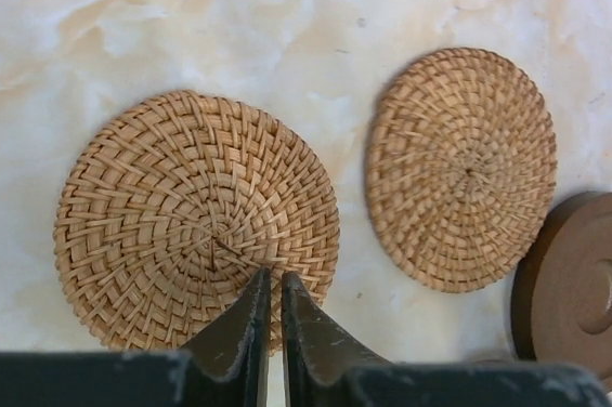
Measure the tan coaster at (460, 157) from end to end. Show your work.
True span ≈ 10.4 cm
Edges: (461, 49), (461, 291)
Span in the image = 291 − 49 = 242 px
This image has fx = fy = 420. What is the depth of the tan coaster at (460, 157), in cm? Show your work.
Distance = focal length × true span / span in the image = 420 × 10.4 / 242 = 18.0 cm
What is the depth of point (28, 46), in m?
0.125
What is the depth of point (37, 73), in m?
0.126
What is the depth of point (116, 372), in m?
0.034
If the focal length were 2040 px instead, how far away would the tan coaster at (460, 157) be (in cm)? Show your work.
Distance = focal length × true span / span in the image = 2040 × 10.4 / 242 = 87.7 cm
